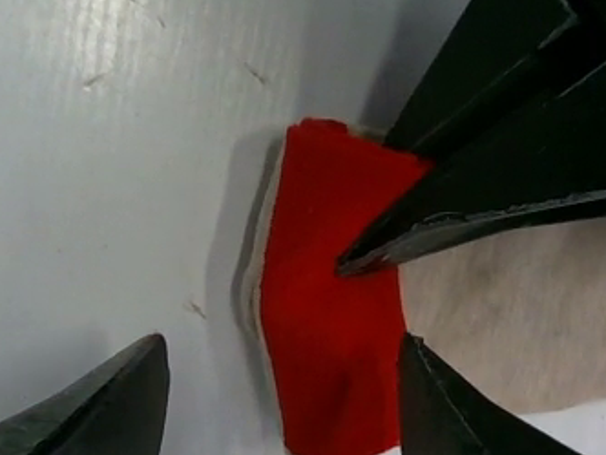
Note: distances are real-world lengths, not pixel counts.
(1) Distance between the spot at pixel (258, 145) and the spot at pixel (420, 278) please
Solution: 58 millimetres.
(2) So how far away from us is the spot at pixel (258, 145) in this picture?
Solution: 181 millimetres.
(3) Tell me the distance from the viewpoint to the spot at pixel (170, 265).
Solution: 173 millimetres.
